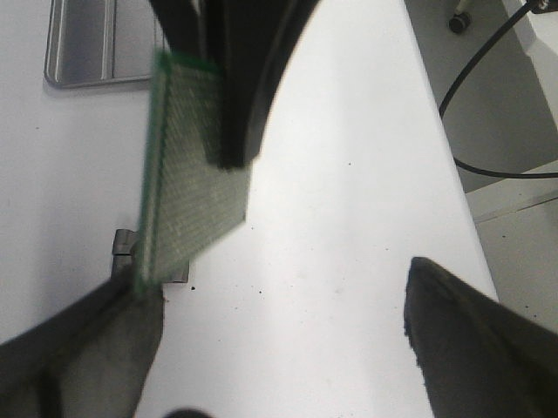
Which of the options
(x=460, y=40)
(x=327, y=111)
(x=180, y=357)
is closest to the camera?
(x=180, y=357)

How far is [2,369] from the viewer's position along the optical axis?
64 mm

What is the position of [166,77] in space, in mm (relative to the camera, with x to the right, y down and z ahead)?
(-24, -23, 89)

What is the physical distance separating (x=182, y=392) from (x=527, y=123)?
1.190 metres

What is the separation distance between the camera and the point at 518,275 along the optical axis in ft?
2.069

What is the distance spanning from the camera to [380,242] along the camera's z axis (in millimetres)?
314

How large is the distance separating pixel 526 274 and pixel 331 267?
0.456 meters

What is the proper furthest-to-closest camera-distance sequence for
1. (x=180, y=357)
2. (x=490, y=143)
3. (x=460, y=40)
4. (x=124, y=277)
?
1. (x=460, y=40)
2. (x=490, y=143)
3. (x=180, y=357)
4. (x=124, y=277)

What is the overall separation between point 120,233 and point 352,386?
0.190m

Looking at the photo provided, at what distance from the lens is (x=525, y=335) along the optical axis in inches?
2.89

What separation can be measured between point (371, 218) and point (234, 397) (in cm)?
15.6

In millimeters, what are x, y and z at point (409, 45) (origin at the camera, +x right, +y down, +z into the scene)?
(114, -126, 377)

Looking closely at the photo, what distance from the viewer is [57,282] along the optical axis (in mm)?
307

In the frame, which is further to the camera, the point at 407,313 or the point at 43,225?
the point at 43,225

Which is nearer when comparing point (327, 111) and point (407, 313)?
point (407, 313)

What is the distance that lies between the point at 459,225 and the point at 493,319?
254mm

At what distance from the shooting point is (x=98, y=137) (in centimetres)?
35.0

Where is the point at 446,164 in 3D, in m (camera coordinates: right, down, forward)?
(0.130, -0.020, 0.335)

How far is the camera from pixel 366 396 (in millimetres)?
277

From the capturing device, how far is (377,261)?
30.9 cm

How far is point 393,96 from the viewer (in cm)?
35.9

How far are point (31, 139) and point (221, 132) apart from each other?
0.950 ft

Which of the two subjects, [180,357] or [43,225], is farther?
[43,225]
